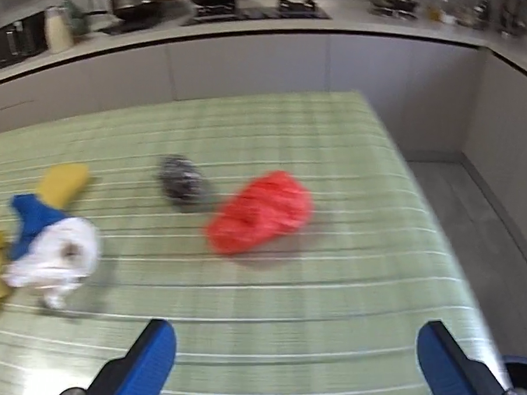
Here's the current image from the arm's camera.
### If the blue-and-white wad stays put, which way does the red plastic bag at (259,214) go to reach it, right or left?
Left.

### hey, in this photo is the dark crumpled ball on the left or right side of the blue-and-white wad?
Right.

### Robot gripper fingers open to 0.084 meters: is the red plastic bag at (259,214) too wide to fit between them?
No.

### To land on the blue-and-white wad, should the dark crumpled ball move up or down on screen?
Down.

